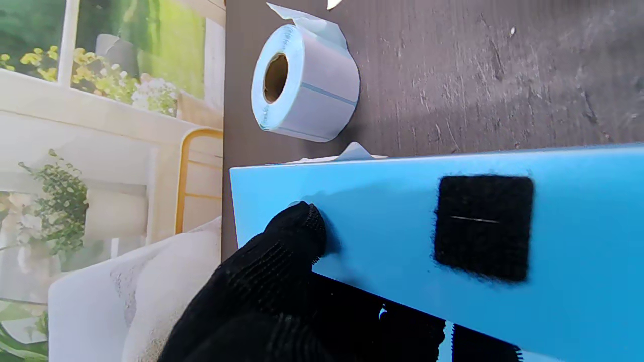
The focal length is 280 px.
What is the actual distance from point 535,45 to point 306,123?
150mm

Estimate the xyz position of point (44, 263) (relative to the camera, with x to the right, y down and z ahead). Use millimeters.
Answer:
(-286, 75, 286)

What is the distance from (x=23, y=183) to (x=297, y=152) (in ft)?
0.946

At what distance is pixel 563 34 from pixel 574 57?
0.043 ft

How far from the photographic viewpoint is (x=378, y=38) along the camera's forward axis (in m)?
0.211

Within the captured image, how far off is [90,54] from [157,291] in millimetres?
316

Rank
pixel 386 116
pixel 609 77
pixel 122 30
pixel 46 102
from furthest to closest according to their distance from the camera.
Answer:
pixel 122 30 > pixel 46 102 > pixel 386 116 > pixel 609 77

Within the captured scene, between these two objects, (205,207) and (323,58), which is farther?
(205,207)

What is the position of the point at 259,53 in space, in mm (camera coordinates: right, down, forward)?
(-75, -187, 370)

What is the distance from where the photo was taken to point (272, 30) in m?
0.339

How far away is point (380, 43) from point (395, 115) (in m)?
0.059

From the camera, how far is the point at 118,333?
0.330m

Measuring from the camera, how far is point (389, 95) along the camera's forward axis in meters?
0.202

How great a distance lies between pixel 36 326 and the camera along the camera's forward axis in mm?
274

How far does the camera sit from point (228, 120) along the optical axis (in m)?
0.432

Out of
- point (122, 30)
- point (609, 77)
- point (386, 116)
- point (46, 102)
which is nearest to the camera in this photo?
point (609, 77)

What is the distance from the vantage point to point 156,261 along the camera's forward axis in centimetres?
37.0

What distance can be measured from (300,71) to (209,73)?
0.324 meters

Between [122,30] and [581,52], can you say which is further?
[122,30]

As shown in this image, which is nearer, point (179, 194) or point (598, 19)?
point (598, 19)

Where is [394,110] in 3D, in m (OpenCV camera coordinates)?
(0.058, -0.059, 0.199)

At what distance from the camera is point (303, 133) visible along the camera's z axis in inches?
9.36

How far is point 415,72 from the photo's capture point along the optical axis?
0.186 metres
